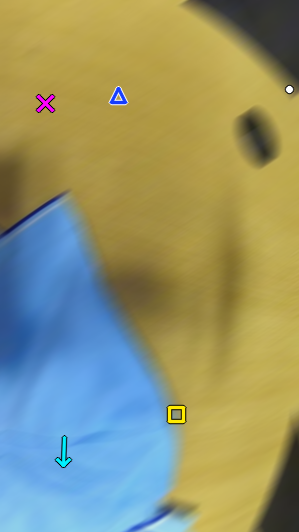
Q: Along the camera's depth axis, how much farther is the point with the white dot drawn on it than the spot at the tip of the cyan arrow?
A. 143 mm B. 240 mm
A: A
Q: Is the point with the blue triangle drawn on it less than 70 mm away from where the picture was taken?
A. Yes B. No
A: B
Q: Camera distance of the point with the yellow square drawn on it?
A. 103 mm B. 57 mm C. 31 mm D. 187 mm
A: D
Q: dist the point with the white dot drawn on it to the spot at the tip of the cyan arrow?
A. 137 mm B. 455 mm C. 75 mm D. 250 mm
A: B
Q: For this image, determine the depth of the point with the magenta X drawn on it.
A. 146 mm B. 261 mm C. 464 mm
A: A
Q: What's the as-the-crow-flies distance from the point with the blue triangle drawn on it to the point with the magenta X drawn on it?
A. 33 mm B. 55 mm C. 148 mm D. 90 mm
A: B
